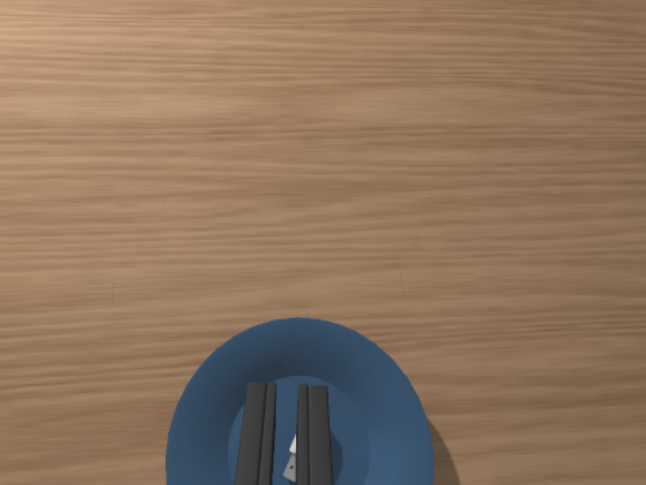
Input: Check whether the distance from the camera to the plate located at (290, 357) is below 0.6 metres.
(1) No (2) Yes
Output: (2)
Input: Which has the lower depth value, the point at (207, 368) or the point at (553, 108)?
(1) the point at (207, 368) (2) the point at (553, 108)
Output: (1)
Input: What distance is the point at (120, 414) from the camera at?
(1) 0.16 metres (2) 0.25 metres
Output: (2)
Input: What is the distance between the camera and the point at (98, 178)?
(1) 0.30 metres (2) 0.48 metres (3) 0.18 metres
Output: (1)
Input: Could you estimate how much farther the point at (540, 390) is from the camera than the point at (61, 388)?
(1) 0.01 metres (2) 0.02 metres (3) 0.04 metres
Output: (3)
Input: How far is the point at (365, 315) from where the picture was taken?
(1) 0.30 metres (2) 0.58 metres
Output: (1)
Input: Can you measure the point at (61, 388) to the point at (207, 368)?
(1) 0.05 metres (2) 0.08 metres (3) 0.03 metres
Output: (2)
Input: What is the true 3D distance from the point at (120, 414) to the plate located at (290, 357)?
(1) 0.02 metres (2) 0.10 metres (3) 0.01 metres (4) 0.05 metres
Output: (2)
